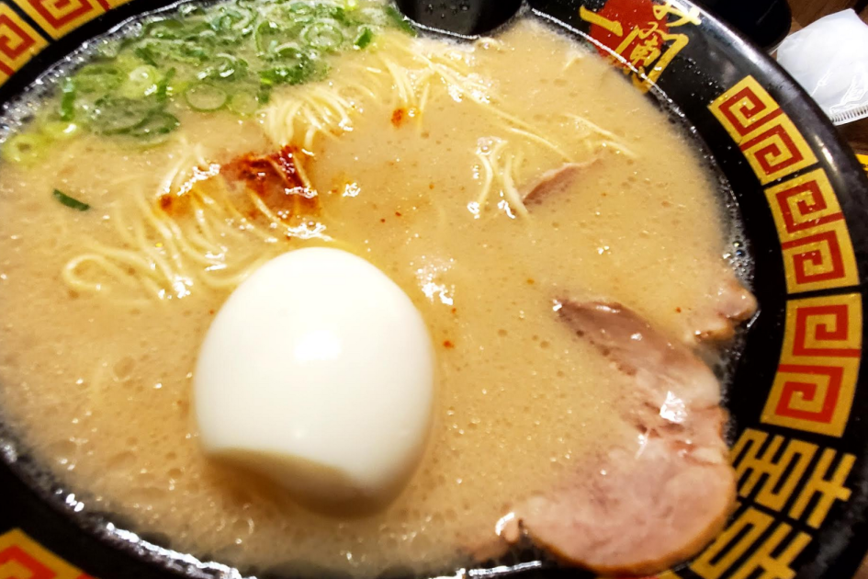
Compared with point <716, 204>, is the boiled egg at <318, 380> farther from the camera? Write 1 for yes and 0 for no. 0
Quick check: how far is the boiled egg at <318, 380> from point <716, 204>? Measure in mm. 126
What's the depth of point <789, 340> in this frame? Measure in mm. 171
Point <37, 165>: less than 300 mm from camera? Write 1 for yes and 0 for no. 1
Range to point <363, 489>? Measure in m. 0.141
